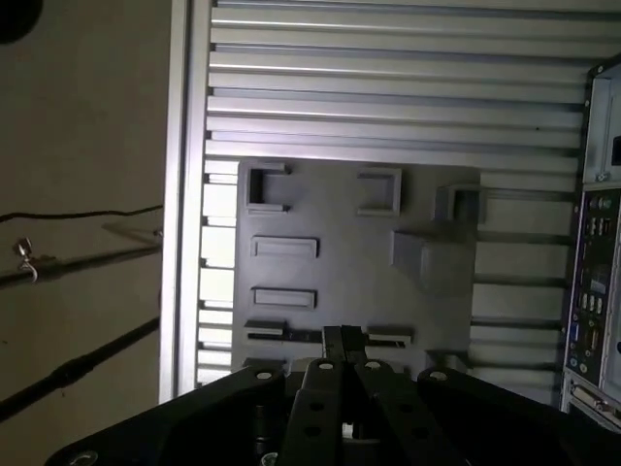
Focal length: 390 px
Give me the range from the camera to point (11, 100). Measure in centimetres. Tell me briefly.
In camera coordinates, point (11, 100) has a depth of 115.3 cm.
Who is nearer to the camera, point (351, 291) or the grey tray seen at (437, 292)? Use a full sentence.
Looking at point (351, 291) and the grey tray seen at (437, 292), the camera sits closer to the grey tray seen at (437, 292).
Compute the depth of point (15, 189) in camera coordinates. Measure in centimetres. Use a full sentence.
Seen from the camera, point (15, 189) lies at a depth of 116.9 cm.
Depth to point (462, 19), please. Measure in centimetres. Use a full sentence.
In this image, the depth of point (462, 19) is roughly 33.6 cm.
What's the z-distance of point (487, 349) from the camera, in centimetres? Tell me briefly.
Point (487, 349) is at a depth of 35.3 cm.
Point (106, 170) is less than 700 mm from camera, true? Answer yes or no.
no
